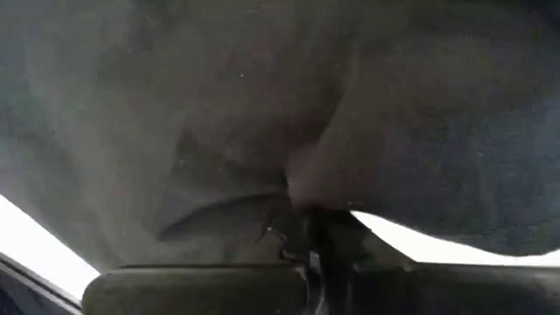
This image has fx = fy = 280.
what is distance of the spot at (24, 78) to the camera
Give it in cm.
The spot at (24, 78) sits about 11.1 centimeters away.
What's the depth to the spot at (229, 14) in cm?
Estimated at 8.5 centimeters.
what's the real distance the spot at (185, 89) to the spot at (229, 14)
Give it in cm.
The distance is about 3.1 centimeters.
Is the spot at (497, 41) less than 14 centimeters away from where the picture was taken? Yes or no?
yes
For the spot at (182, 234) and the spot at (248, 56), whose distance to the camera is larger?
The spot at (182, 234) is the more distant one.
How far away from the viewer does the spot at (185, 89) sit in cm?
It's roughly 10.1 centimeters from the lens.
Estimate the camera's range to the spot at (364, 229). Give it in cm.
The spot at (364, 229) sits about 7.4 centimeters away.
